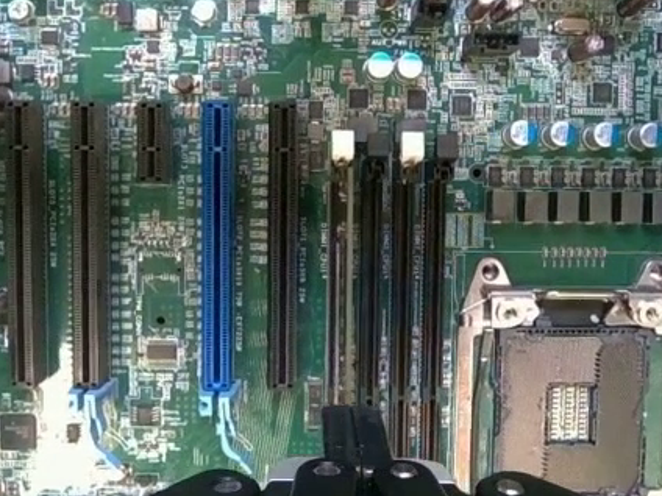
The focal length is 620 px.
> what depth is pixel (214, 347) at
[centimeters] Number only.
19.3
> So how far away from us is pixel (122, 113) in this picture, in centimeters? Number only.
19.4
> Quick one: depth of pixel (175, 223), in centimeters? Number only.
19.8
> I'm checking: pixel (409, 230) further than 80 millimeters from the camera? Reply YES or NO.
YES.
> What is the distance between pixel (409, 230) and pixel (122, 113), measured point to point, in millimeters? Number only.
100
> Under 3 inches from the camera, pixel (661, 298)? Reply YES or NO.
NO.
